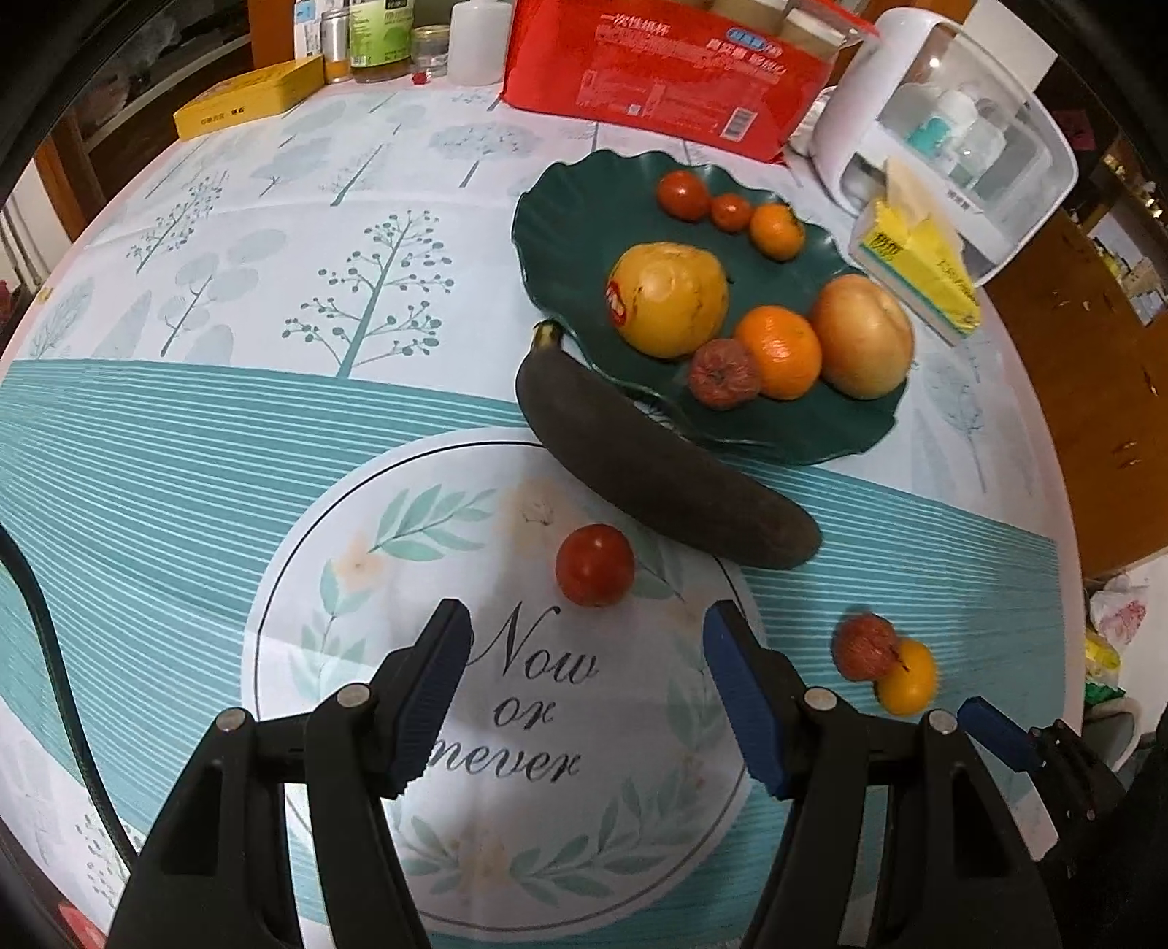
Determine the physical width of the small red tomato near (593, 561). In reality, the small red tomato near (593, 561) is 2.6 centimetres wide.
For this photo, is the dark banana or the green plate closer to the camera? Between the dark banana and the green plate, the one more in the foreground is the dark banana.
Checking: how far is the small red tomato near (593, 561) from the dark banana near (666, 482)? The real-world distance between the small red tomato near (593, 561) and the dark banana near (666, 482) is approximately 3.7 centimetres.
